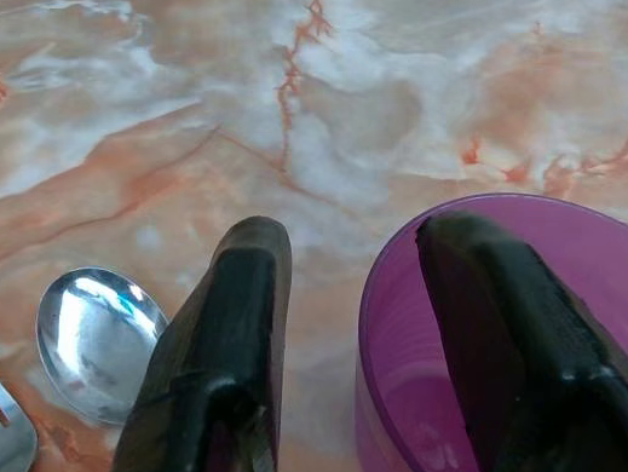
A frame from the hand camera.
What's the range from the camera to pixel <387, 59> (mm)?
The camera is 287 mm from pixel <387, 59>.

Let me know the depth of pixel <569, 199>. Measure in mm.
The camera is 227 mm from pixel <569, 199>.

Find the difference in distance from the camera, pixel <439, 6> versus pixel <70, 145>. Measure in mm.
It's 97 mm farther away.

